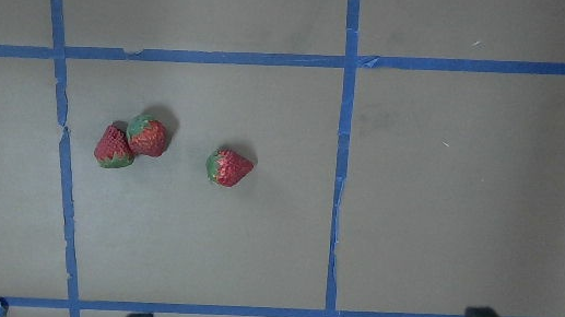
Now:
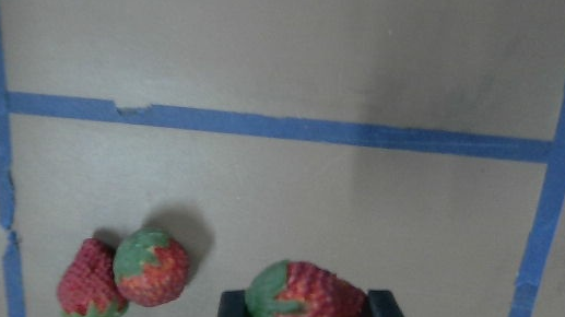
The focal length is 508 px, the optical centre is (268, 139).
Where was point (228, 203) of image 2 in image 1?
[186, 101]
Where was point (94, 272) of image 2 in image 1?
[115, 138]
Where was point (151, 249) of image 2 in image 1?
[146, 121]
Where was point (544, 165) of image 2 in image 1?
[342, 69]
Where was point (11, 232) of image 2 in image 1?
[65, 127]
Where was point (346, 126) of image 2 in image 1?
[244, 54]
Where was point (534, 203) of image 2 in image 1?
[340, 89]
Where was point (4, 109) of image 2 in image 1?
[63, 56]
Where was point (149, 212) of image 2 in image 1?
[143, 109]
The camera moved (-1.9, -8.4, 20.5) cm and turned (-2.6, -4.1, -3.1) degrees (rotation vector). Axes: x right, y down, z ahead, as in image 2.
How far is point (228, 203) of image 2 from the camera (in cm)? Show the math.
Match in image 1: (186, 101)
Lens distortion: small
Corrected for the turn = (186, 101) rotated by (2.6, 4.1, 3.1) degrees = (225, 75)
Disparity in y = 75 - 203 = -128 px
Pixels from centre = 75 - 139 = -64 px
Depth = (focal length * move down - pixels from centre * move ahead) / disparity = (508 * (-8.4) - (-64) * 20.5) / (-128) = (-4267.2 - (-1312)) / (-128) = -2955.2 / (-128) = 23.1 cm
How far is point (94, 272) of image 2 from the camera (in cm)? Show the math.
Match in image 1: (115, 138)
Lens distortion: small
Corrected for the turn = (115, 138) rotated by (2.6, 4.1, 3.1) degrees = (155, 108)
Disparity in y = 108 - 272 = -164 px
Pixels from centre = 108 - 139 = -31 px
Depth = (focal length * move down - pixels from centre * move ahead) / disparity = (508 * (-8.4) - (-31) * 20.5) / (-164) = (-4267.2 - (-635.5)) / (-164) = -3631.7 / (-164) = 22.1 cm
